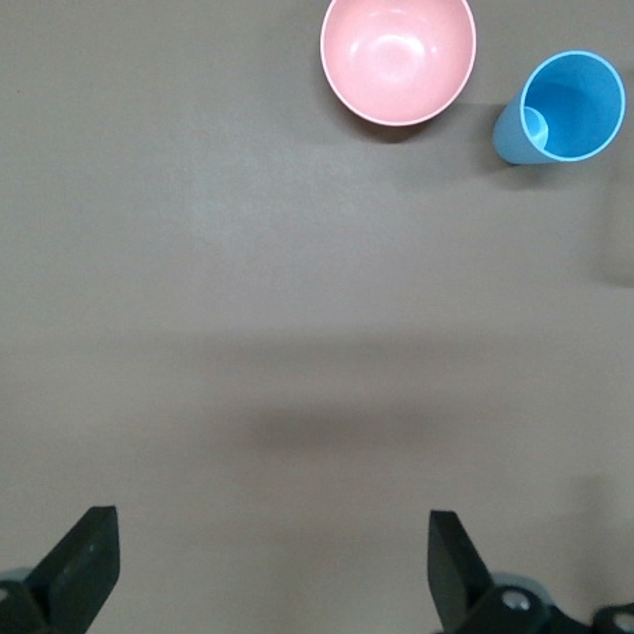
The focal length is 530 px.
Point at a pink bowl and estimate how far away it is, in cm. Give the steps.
Position in the image: (398, 57)
Edges: (322, 62), (472, 62)
Apparent size = 472 − 322 = 150 px
True size ≈ 13.4 cm
Depth = focal length × true size / apparent size = 530 × 13.4 / 150 = 47.3 cm
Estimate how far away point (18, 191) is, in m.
0.524
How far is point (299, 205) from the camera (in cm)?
52.8
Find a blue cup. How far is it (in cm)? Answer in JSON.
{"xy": [565, 116], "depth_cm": 48.6}
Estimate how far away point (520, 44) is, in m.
0.507
